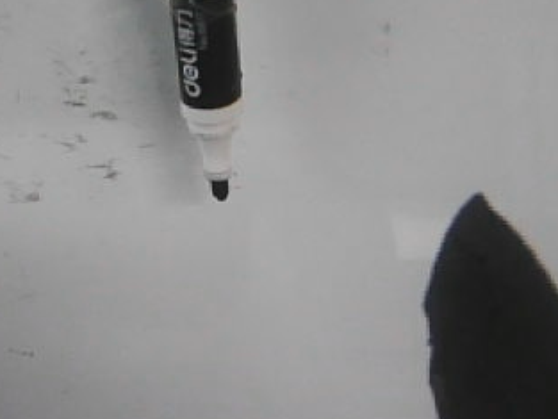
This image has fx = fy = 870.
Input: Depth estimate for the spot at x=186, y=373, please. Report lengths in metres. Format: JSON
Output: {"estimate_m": 0.277}
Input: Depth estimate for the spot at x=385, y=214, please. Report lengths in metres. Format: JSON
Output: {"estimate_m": 0.251}
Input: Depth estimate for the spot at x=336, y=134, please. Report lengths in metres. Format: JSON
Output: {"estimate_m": 0.233}
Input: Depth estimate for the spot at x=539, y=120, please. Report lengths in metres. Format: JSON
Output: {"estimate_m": 0.238}
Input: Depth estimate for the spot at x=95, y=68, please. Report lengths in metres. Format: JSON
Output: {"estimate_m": 0.213}
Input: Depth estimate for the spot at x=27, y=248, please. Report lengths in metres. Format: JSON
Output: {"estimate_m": 0.243}
